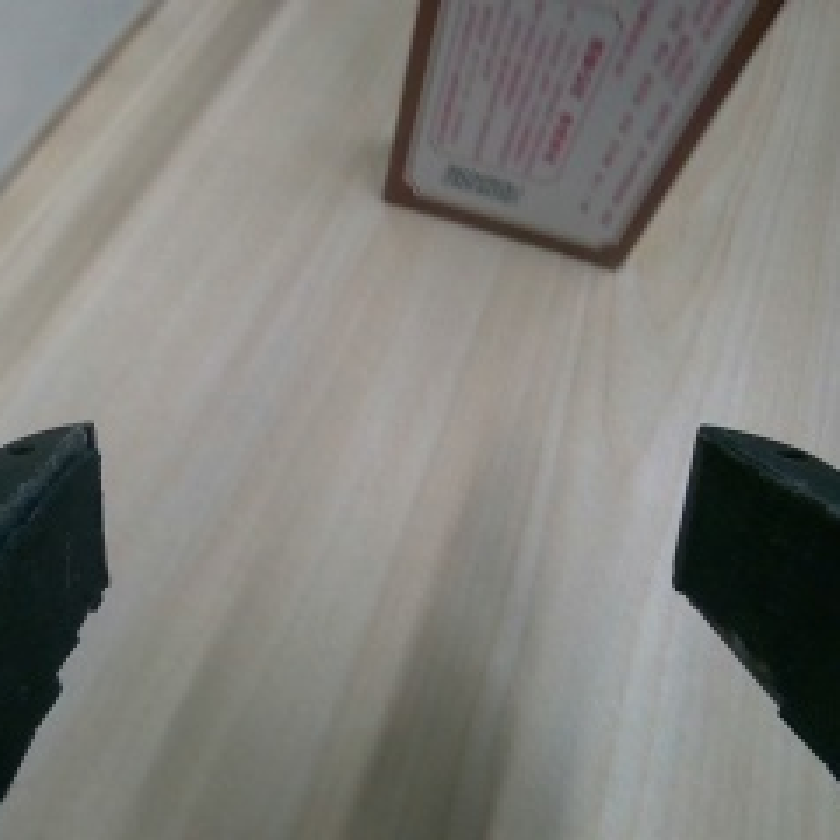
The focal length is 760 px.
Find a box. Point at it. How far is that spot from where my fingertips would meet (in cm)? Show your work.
Where the fingertips would meet: pixel (390, 471), depth ≈ 11.4 cm
Box: pixel (565, 92), depth ≈ 14.7 cm
Ahead = object depth − fingertip depth = 14.7 − 11.4 = 3.3 cm
Right of the fingertips ≈ 3.7 cm
Down from the fingertips ≈ -7.1 cm
Straight-line distance = √(ahead² + right² + down²) = √(3.3² + 3.7² + (-7.1)²) = 8.7 cm
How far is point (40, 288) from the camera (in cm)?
16.6
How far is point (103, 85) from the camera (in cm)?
19.6
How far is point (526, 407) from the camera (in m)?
0.161
